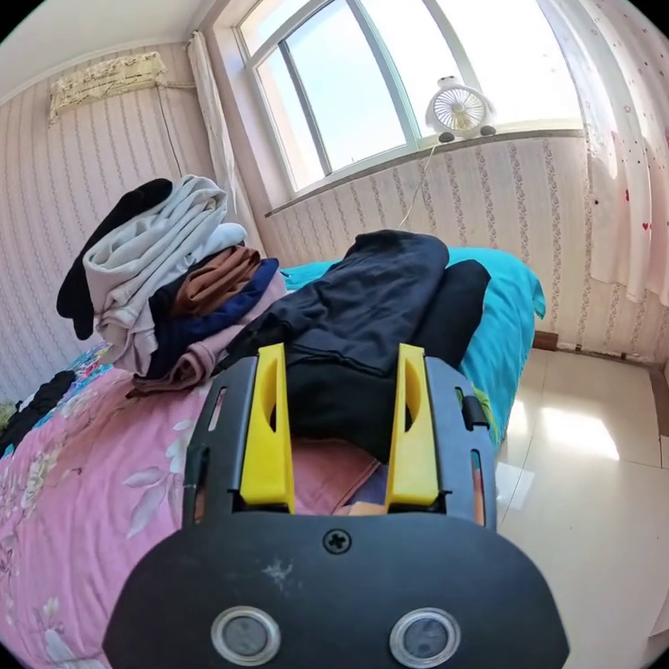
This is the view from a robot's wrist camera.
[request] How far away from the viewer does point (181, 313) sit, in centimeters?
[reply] About 33.0 cm from the camera.
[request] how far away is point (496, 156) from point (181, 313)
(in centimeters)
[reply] Somewhere around 112.7 cm.
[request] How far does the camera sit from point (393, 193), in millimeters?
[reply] It's roughly 1114 mm from the lens.
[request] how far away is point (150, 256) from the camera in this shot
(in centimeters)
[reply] Close to 29.0 cm.
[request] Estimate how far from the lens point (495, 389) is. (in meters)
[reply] Maybe 0.250 m.
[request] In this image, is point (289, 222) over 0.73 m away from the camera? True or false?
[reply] True
